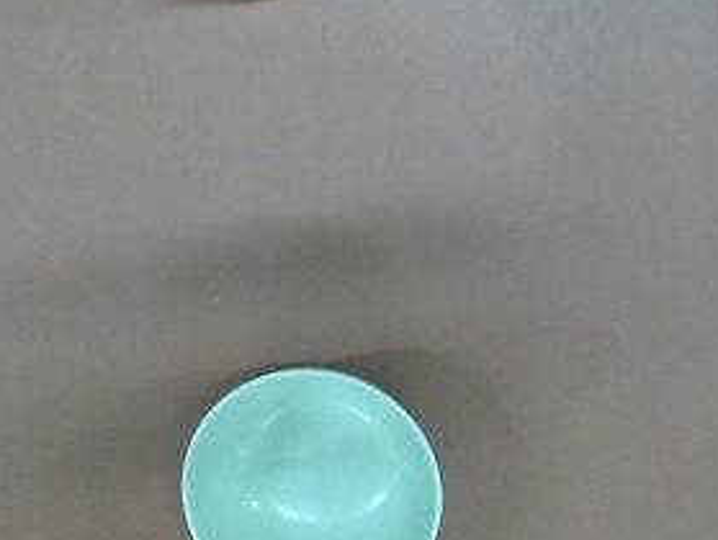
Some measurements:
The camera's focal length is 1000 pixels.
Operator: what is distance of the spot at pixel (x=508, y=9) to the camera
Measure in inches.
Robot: About 20.0 inches from the camera.
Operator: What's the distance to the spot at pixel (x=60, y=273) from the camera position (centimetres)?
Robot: 55.4 centimetres or so.
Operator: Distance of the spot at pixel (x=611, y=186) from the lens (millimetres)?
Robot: I'd say 520 millimetres.
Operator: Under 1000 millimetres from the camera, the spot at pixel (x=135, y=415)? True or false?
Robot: true
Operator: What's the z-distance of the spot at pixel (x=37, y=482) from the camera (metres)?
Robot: About 0.579 metres from the camera.
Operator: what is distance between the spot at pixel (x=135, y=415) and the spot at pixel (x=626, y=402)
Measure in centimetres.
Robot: Just about 27.3 centimetres.
